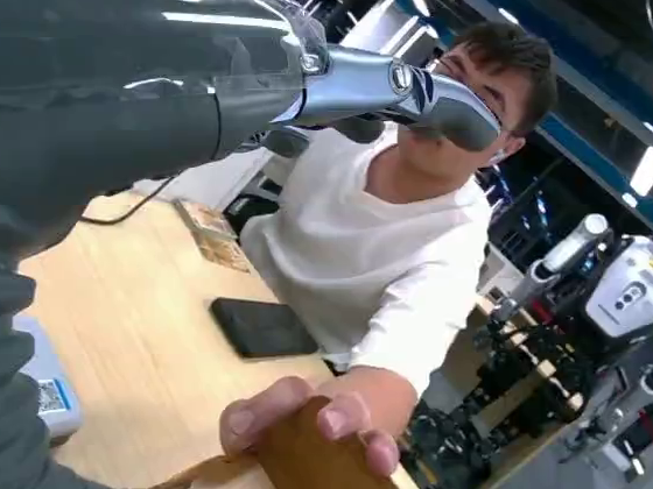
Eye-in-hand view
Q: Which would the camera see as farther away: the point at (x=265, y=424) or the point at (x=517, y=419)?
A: point at (x=517, y=419)
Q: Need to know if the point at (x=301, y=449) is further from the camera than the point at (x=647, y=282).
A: no
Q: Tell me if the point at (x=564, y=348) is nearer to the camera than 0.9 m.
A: no
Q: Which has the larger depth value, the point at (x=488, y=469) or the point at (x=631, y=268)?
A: point at (x=488, y=469)
